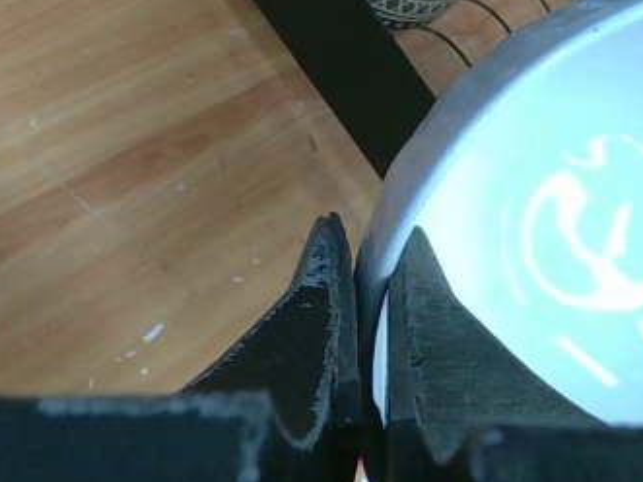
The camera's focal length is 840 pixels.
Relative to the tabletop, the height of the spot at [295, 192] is 0.000 m.
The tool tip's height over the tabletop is 0.166 m.
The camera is 0.284 m above the tabletop.
